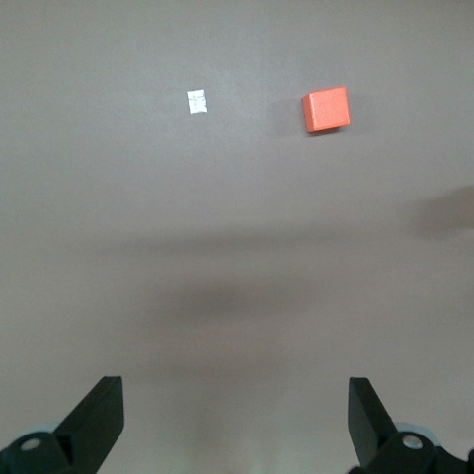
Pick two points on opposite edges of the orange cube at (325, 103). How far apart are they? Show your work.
Actual span ≈ 4.9 cm
Edges: (323, 90), (329, 128)
Span in the image = √((329 - 323)² + (128 - 90)²) = 38 px
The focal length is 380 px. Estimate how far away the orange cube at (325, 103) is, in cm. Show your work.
Depth = focal length · actual span / span in the image = 380 · 4.9 / 38 = 49.0 cm
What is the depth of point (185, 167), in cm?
55.1
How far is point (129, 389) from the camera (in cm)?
61.9
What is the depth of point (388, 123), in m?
0.560
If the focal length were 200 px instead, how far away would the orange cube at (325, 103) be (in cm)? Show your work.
Depth = focal length · actual span / span in the image = 200 · 4.9 / 38 = 25.8 cm
